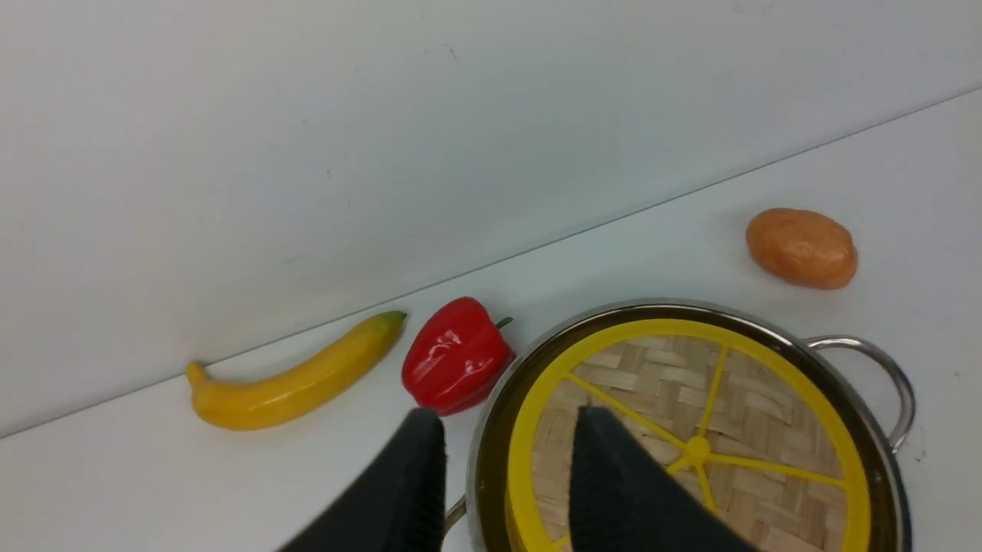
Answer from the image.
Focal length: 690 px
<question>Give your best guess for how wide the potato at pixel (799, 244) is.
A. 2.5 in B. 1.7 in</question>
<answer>A</answer>
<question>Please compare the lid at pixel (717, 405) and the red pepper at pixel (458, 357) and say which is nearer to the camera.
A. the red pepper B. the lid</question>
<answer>B</answer>
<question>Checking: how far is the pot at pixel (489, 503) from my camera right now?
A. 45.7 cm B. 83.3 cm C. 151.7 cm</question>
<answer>A</answer>
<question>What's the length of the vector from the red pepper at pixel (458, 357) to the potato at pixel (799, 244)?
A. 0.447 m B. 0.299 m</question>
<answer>B</answer>
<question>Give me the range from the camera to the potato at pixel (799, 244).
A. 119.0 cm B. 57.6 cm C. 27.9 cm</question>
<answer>B</answer>
